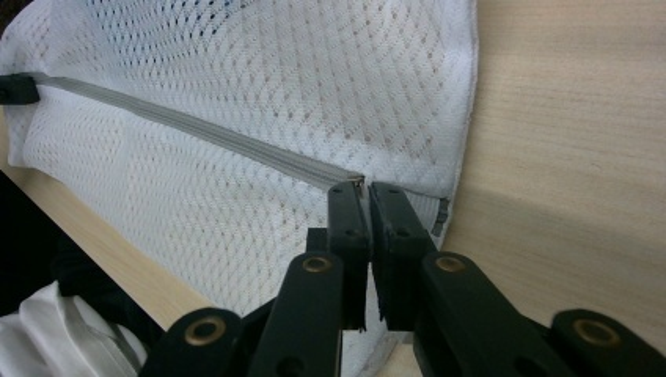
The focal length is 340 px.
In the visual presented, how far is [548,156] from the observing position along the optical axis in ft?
0.35

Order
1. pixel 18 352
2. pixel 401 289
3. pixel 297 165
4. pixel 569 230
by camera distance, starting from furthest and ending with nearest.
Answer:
pixel 18 352 > pixel 297 165 > pixel 569 230 > pixel 401 289

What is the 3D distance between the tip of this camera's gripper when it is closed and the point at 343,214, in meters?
0.03

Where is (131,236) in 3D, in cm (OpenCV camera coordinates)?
(-13.3, 3.2, 22.5)

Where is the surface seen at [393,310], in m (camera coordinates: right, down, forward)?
(0.014, 0.027, 0.076)

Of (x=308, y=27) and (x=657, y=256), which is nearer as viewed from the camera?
(x=657, y=256)

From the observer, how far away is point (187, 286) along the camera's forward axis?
191mm

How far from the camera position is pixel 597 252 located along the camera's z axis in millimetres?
96

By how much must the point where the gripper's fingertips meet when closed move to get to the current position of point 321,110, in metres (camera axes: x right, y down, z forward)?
(-0.013, -0.038, 0.027)

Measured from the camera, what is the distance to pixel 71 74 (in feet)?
0.91

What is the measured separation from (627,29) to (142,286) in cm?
25.7

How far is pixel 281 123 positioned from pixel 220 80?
0.167 feet

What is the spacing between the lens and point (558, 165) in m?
0.10

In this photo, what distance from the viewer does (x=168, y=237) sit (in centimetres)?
20.3

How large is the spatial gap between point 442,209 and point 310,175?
5.9 centimetres

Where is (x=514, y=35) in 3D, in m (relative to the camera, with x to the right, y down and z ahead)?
(0.063, -0.053, 0.118)

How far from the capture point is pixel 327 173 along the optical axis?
0.14 meters

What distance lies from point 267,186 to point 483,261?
9.6cm

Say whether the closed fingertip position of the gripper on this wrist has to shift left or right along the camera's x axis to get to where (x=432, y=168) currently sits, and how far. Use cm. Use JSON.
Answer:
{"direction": "right", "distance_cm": 2.2}

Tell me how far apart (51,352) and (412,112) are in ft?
1.12

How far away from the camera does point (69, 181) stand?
27.8cm

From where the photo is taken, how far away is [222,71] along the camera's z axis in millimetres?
179

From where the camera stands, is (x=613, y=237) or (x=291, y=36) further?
(x=291, y=36)

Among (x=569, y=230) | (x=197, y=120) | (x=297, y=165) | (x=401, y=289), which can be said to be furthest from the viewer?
(x=197, y=120)

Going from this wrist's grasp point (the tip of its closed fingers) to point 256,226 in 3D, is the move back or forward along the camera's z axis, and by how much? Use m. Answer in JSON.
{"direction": "forward", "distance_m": 0.052}

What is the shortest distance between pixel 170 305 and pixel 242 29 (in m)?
0.16
